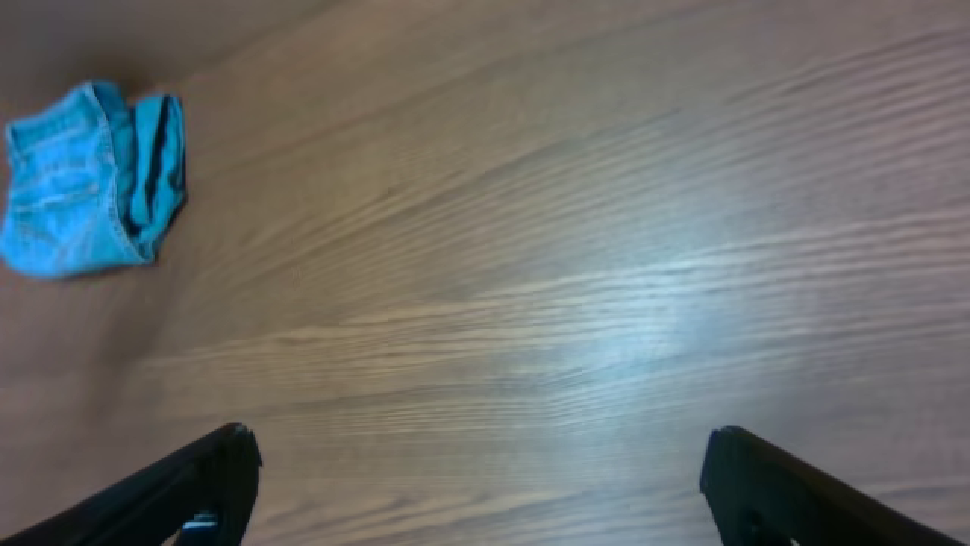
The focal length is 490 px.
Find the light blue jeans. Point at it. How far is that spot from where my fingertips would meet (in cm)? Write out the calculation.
Where the fingertips would meet: pixel (479, 451), depth ≈ 9.5 cm
Light blue jeans: pixel (96, 152), depth ≈ 59.6 cm
Forward = object depth − fingertip depth = 59.6 − 9.5 = 50.1 cm
Right of the fingertips ≈ -47.1 cm
Down from the fingertips ≈ -18.0 cm
Distance = √(forward² + right² + down²) = √(50.1² + (-47.1)² + (-18.0)²) = 71.1 cm
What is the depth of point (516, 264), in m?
0.423
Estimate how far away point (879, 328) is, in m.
0.319
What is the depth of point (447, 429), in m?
0.419
